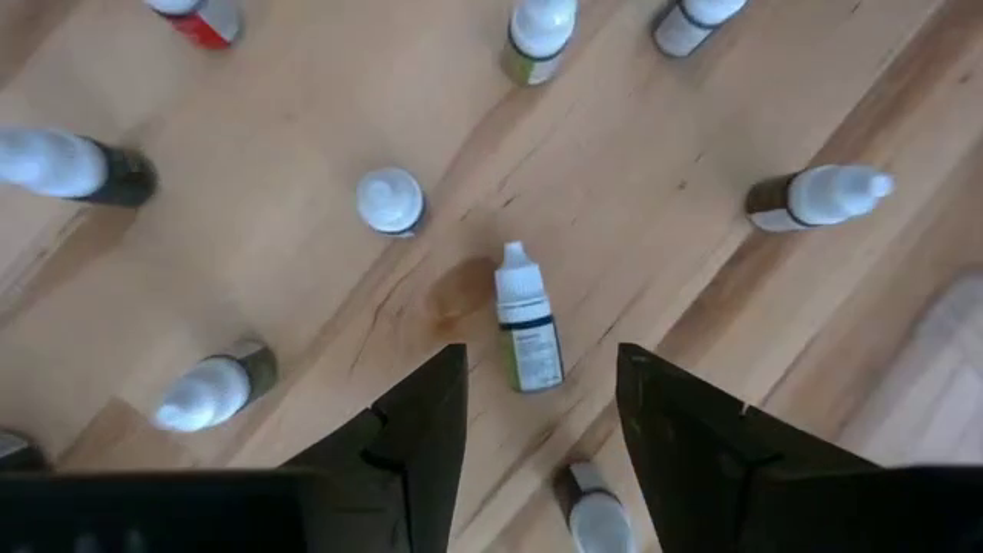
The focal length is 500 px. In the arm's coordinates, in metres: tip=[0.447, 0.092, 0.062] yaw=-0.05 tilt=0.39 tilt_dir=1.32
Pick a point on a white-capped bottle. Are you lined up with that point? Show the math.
White-capped bottle: pixel (698, 25)
Spot straight below the gripper: (520, 340)
Offset right in the picture ≈ 0.054 m
Offset up in the picture ≈ 0.097 m
Picture right, in the arm's axes = (cos(yaw), sin(yaw)) = (cos(-0.05), sin(-0.05)) = (0.999, -0.050)
Picture up, in the arm's axes = (-sin(yaw), cos(yaw)) = (0.050, 0.999)
Move = offset right × picture right + offset up × picture up = 0.054 × (0.999, -0.050) + 0.097 × (0.050, 0.999) = (0.059, 0.094) m
Target = tip + move = (0.447, 0.092) + (0.059, 0.094) = (0.506, 0.186) m
Distance to move = √(0.059² + 0.094²) = 0.111 m
Lined up (within 0.02 m)? 0.111 ≥ 0.02, so no
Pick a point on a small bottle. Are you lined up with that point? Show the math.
Small bottle: pixel (56, 163)
Spot straight below the gripper: (520, 340)
Offset right in the picture ≈ -0.122 m
Offset up in the picture ≈ 0.048 m
Picture right, in the arm's axes = (cos(yaw), sin(yaw)) = (cos(-0.05), sin(-0.05)) = (0.999, -0.050)
Picture up, in the arm's axes = (-sin(yaw), cos(yaw)) = (0.050, 0.999)
Move = offset right × picture right + offset up × picture up = -0.122 × (0.999, -0.050) + 0.048 × (0.050, 0.999) = (-0.119, 0.054) m
Target = tip + move = (0.447, 0.092) + (-0.119, 0.054) = (0.328, 0.146) m
Distance to move = √((-0.119)² + 0.054²) = 0.131 m
Lined up (within 0.02 m)? 0.131 ≥ 0.02, so no
